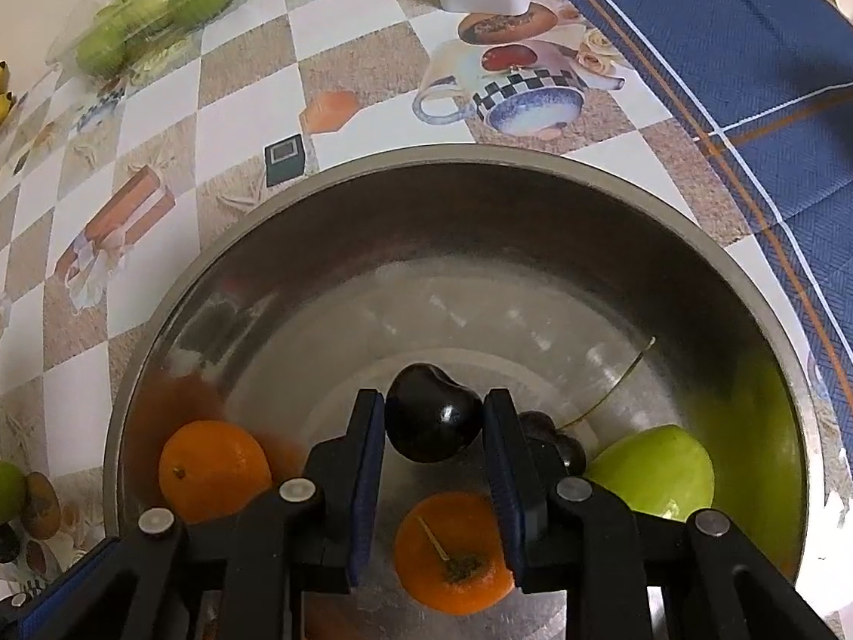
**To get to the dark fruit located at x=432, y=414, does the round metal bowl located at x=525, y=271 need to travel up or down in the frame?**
down

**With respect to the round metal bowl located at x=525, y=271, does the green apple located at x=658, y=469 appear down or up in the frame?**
down

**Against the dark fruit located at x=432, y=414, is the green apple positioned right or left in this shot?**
right

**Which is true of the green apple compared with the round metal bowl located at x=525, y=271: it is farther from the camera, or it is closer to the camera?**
closer

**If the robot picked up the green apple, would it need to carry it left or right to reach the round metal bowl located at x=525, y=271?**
left

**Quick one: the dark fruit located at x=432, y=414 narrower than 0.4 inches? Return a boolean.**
False

